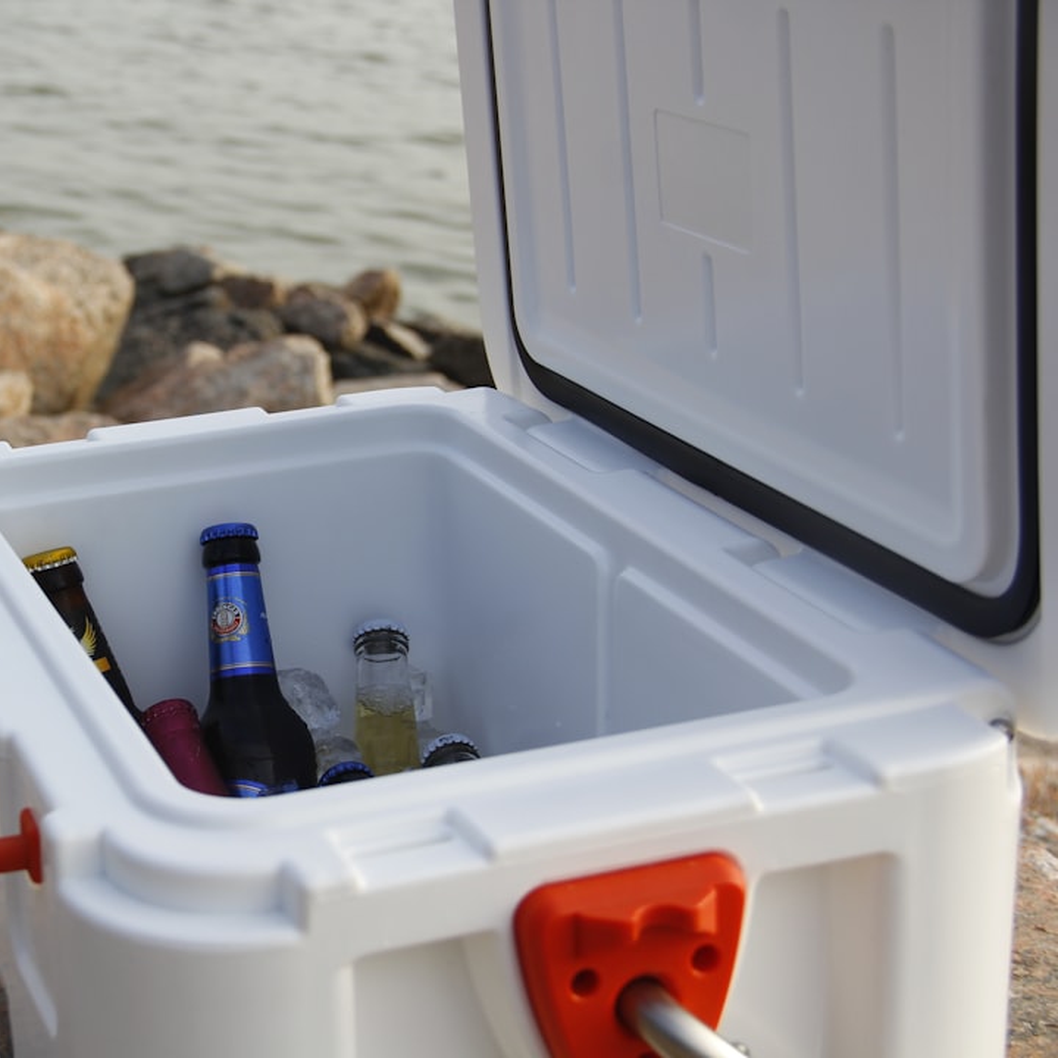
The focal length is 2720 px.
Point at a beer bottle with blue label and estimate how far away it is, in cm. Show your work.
Position in the image: (247, 675)
Edges: (222, 525), (266, 792)
Size in the image = sqrt((266 - 222)^2 + (792 - 525)^2) = 271 px
Real size: about 15.4 cm
Distance from the camera = focal length * real size / size in the image = 2720 * 15.4 / 271 = 154.6 cm
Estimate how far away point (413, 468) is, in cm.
161.0
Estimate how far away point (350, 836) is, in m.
1.129
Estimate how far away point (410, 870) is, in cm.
111.0
